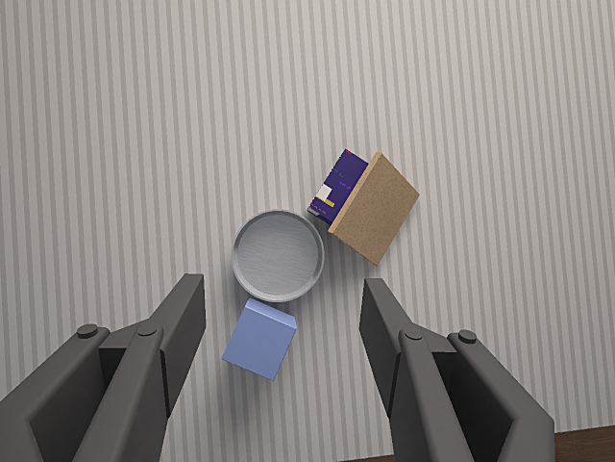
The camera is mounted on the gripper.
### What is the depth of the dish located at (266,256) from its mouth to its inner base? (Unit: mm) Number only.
17

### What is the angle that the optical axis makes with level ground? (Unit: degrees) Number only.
85

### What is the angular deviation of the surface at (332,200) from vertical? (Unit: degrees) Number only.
90

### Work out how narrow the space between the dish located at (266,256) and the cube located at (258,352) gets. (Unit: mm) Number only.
7

